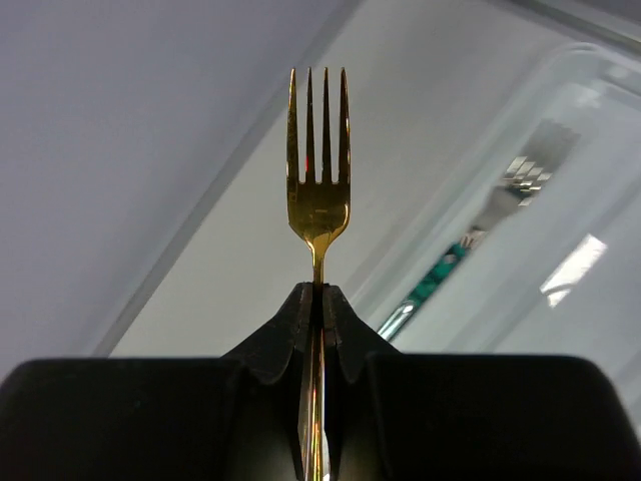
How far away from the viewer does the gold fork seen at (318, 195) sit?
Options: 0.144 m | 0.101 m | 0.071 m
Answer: 0.144 m
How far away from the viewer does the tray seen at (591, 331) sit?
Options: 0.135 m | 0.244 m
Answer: 0.244 m
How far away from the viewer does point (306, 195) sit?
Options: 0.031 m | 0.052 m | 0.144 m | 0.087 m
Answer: 0.144 m
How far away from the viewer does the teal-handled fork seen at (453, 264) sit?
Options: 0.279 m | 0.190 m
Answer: 0.279 m
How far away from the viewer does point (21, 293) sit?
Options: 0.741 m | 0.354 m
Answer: 0.354 m
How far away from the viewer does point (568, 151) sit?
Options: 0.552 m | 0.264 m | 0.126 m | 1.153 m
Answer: 0.264 m
